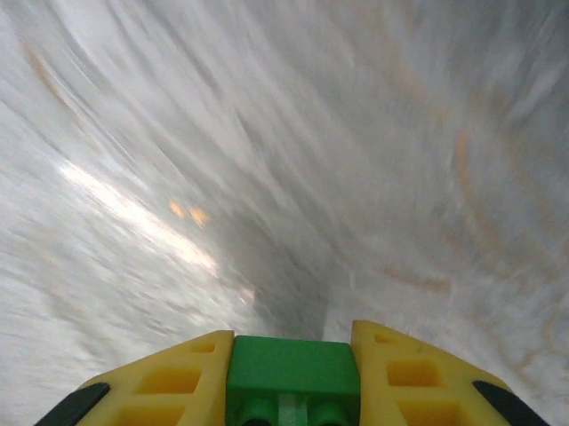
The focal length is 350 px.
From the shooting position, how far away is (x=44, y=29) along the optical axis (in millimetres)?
101

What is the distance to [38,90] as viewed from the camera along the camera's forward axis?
106 millimetres

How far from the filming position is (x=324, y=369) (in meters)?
0.075

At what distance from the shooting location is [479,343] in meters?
0.124

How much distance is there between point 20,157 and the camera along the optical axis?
0.111 metres

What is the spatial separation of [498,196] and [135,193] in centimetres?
11.7

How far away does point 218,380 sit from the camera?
6.5 cm

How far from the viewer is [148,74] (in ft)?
0.340

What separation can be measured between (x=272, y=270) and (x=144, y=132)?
6.1 centimetres

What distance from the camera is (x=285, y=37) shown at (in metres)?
0.101

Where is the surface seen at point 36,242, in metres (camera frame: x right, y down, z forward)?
(-0.086, 0.010, 0.118)

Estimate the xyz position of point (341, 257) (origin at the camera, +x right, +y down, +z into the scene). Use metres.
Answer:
(0.019, 0.015, 0.117)

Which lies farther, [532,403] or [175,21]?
[532,403]

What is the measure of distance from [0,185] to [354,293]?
124 millimetres

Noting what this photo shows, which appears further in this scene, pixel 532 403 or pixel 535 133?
pixel 532 403

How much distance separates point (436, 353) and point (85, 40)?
0.411 ft
